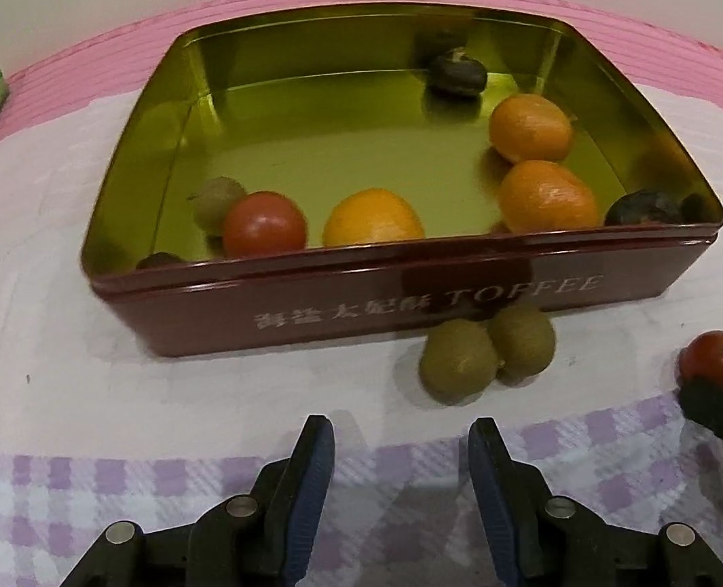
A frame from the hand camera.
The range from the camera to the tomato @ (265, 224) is 14 cm.
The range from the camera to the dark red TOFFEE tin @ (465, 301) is 14 cm.
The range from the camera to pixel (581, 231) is 11 cm.
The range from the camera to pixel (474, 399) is 14 cm.
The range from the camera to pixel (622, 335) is 15 cm.
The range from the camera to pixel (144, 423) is 13 cm.
